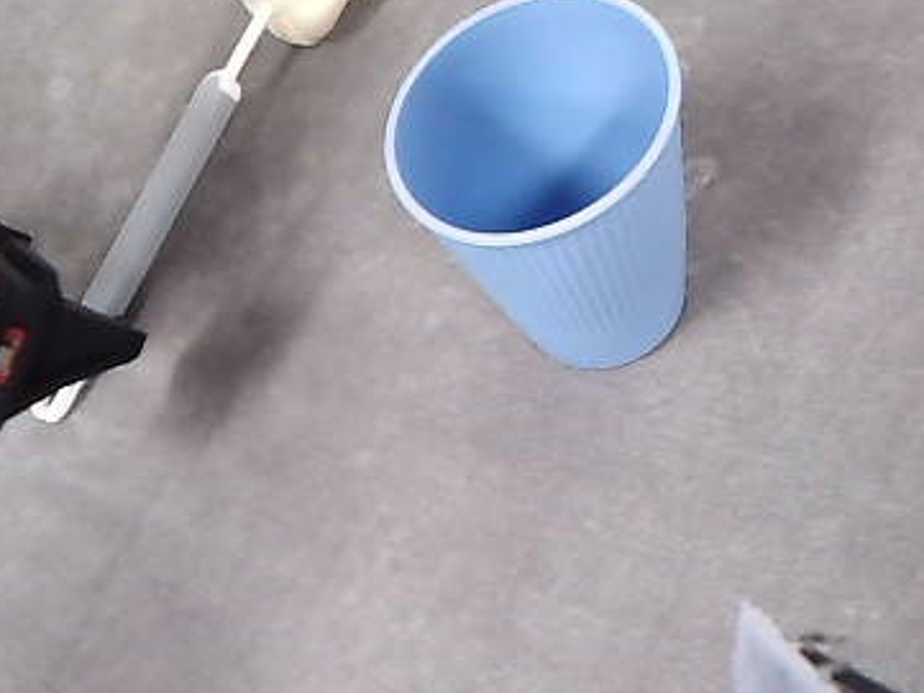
Along the line the hand is pointing, how far ahead of the fingertips does the blue cup lie? Measure in cm. No need to be exact. Write numbers in words.
=> Twenty-six centimetres.
Exercise: find the lateral displacement from the fingertips to the blue cup. Measure in cm. No need to be exact. Write numbers in words.
=> Right by six centimetres.
